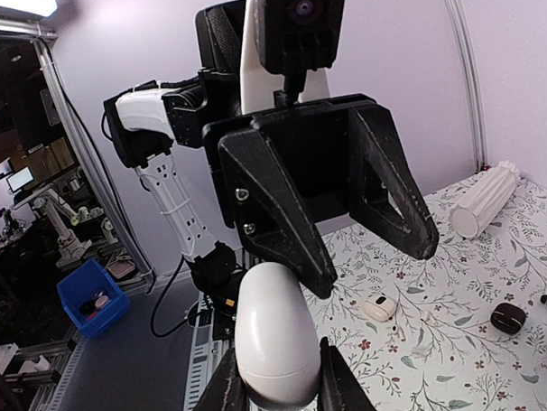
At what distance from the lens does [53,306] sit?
253.5 cm

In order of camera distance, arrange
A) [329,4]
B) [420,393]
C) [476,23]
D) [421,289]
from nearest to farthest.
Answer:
[329,4] → [420,393] → [421,289] → [476,23]

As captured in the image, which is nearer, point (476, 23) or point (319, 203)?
point (319, 203)

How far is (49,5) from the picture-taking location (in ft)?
1.502

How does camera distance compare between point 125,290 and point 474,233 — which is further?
point 125,290

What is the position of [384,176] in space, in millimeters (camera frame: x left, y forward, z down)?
(-49, 130, -13)

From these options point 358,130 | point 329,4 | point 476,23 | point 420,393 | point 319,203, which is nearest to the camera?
point 329,4

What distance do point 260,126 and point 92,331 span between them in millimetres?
737

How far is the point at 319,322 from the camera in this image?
50.2 cm

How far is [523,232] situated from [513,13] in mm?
481

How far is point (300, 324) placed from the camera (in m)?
0.082

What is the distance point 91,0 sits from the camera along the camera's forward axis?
0.532 metres

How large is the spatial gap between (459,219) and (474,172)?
0.397m

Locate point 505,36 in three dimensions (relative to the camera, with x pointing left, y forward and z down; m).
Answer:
(-0.539, 0.498, -0.392)

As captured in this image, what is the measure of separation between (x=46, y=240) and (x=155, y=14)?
3915 mm

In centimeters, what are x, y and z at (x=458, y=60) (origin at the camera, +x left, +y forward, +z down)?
(-50.6, 67.3, -39.4)

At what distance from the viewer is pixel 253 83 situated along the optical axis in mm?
155

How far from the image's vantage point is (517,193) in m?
0.580

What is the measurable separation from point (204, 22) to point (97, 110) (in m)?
0.587

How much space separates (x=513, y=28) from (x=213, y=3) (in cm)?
68.6

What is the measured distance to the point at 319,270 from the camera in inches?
3.93

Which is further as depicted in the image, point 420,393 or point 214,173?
point 420,393

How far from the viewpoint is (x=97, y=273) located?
80.6cm
